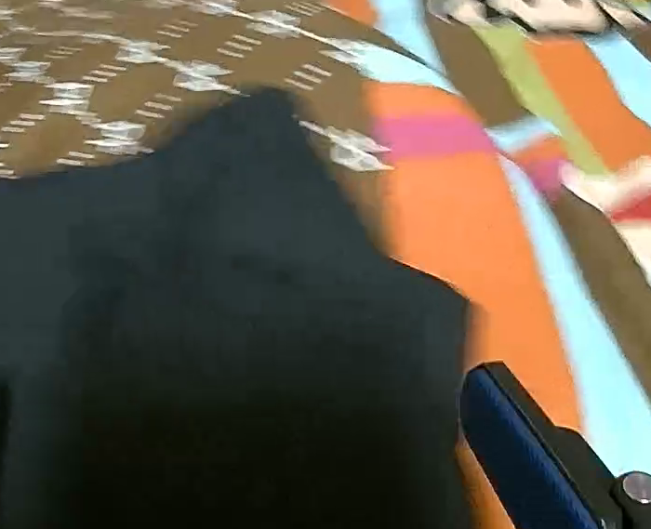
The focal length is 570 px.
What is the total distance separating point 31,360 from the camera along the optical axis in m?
0.129

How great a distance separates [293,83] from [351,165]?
0.085 metres

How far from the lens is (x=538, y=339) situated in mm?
242

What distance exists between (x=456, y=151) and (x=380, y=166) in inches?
1.91

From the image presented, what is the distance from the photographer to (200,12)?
1.399ft

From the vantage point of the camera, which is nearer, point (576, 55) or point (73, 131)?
point (73, 131)

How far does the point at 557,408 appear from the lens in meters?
0.219

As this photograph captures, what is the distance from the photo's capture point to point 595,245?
305 mm

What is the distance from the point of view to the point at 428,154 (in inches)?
12.51

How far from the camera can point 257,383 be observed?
13.8 cm

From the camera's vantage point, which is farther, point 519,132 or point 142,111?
point 519,132

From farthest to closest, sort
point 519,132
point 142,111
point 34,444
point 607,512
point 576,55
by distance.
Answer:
point 576,55
point 519,132
point 142,111
point 34,444
point 607,512

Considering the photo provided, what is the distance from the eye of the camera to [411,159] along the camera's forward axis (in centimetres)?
31.5

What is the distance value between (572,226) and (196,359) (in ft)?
0.841

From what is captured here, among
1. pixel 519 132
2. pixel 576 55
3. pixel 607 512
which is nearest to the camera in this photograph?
pixel 607 512

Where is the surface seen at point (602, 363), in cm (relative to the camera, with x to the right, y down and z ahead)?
(13.0, 4.8, 24.2)

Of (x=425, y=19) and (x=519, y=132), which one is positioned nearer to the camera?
(x=519, y=132)

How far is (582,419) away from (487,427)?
0.136 metres

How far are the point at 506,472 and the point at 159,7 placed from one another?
47.8 centimetres

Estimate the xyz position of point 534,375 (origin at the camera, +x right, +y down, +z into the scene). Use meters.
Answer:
(0.090, 0.048, 0.230)

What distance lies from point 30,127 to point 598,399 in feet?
1.271

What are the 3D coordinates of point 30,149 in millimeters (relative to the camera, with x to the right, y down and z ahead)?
(-200, -77, 346)

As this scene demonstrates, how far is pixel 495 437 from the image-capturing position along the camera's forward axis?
106 millimetres
